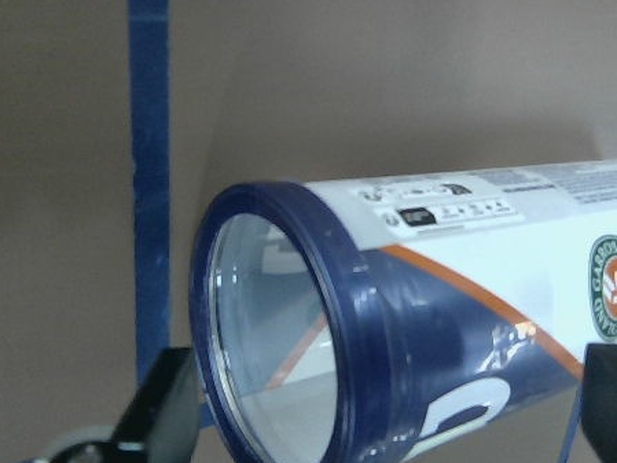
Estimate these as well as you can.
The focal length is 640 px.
Between point (315,324) and point (80,260), the greater distance from the camera belongs to point (315,324).
